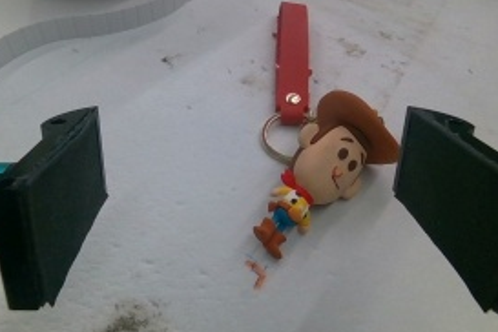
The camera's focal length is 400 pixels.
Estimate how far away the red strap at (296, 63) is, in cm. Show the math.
Real size ~ 1.8 cm
Edge pixels: (276, 63), (309, 63)
Apparent size = 309 - 276 = 33 px
Distance from the camera = focal length * real size / apparent size = 400 * 1.8 / 33 = 21.8 cm
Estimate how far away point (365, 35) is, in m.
0.26
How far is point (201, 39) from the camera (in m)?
0.25
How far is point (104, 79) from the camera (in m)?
0.22
